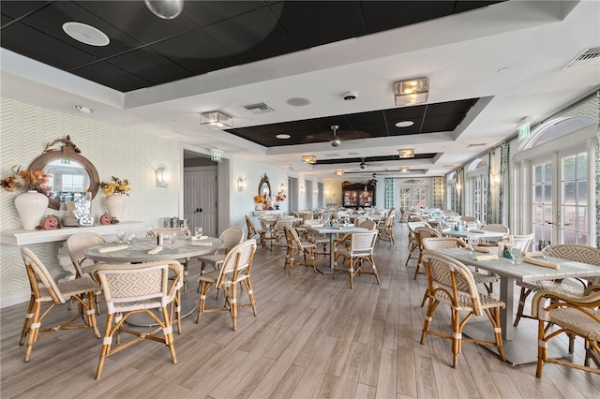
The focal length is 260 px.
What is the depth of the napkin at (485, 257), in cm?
253.5
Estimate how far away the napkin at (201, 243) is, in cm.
304.1
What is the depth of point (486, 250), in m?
2.865
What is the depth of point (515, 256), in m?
2.518
